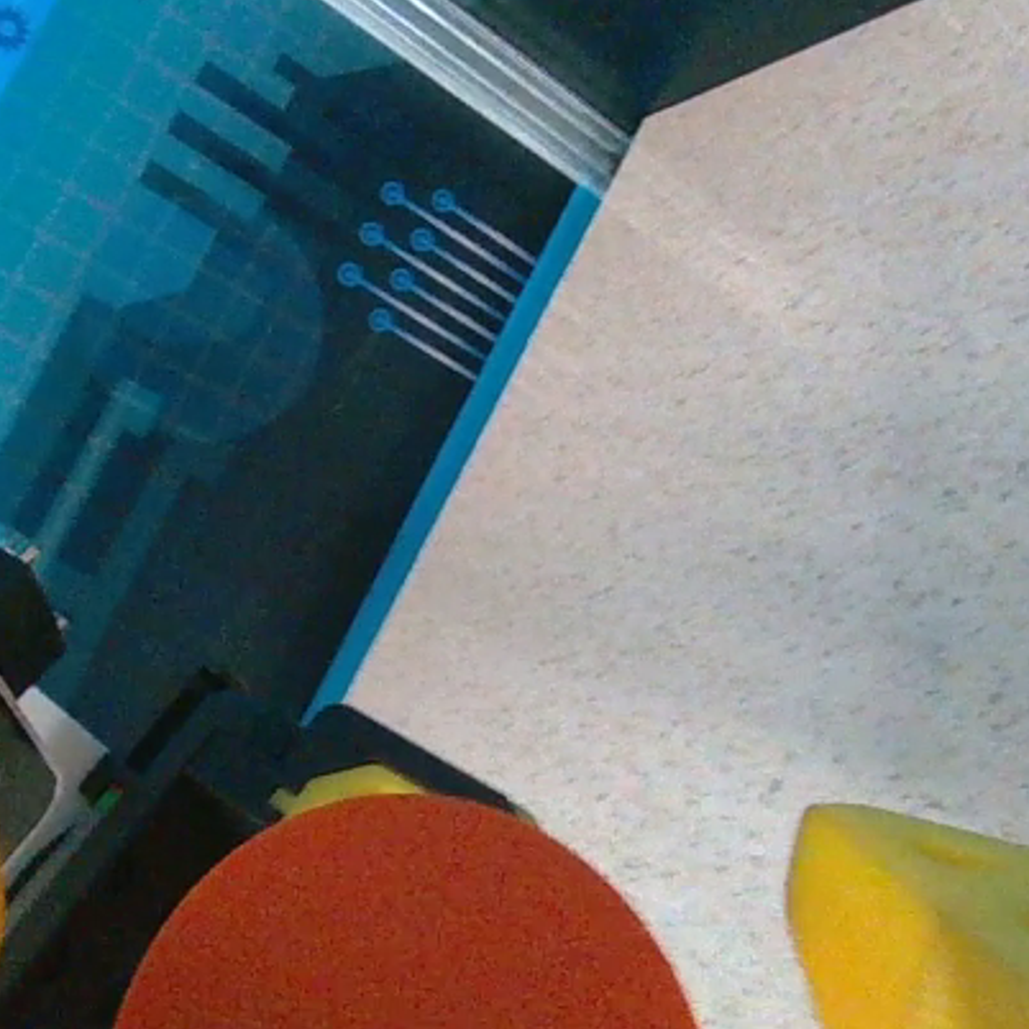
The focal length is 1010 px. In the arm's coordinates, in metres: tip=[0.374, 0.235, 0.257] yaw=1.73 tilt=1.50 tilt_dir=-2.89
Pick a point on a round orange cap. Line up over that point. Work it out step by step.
Round orange cap: at (413, 948)
Going straight down, the gripper lands at: (392, 858)
Error right in the image ≈ 0.000 m
Error up in the image ≈ -0.008 m
Image right, in the arm's axes = (cos(yaw), sin(yaw)) = (cos(1.73), sin(1.73)) = (-0.159, 0.987)
Image up, in the arm's axes = (-sin(yaw), cos(yaw)) = (-0.987, -0.159)
Move = error right · image right + error up · image up = 0.000 · (-0.159, 0.987) + (-0.008) · (-0.987, -0.159) = (0.008, 0.001) m
New position = tip + move = (0.374, 0.235) + (0.008, 0.001) = (0.382, 0.236) m
Length of the move = √(0.008² + 0.001²) = 0.008 m
Already lined up (within 0.02 m)? 0.008 < 0.02, so yes
